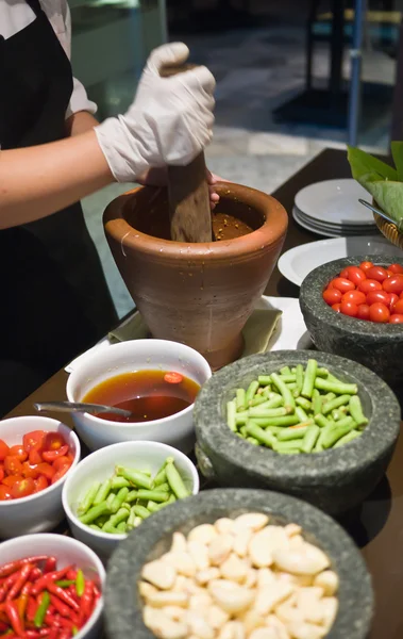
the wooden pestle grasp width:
4 cm.
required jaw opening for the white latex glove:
9 cm.
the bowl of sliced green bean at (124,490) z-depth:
97 cm.
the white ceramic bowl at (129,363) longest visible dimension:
15 cm.
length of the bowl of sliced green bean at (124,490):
12 cm.
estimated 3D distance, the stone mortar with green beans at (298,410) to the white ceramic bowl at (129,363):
22 cm.
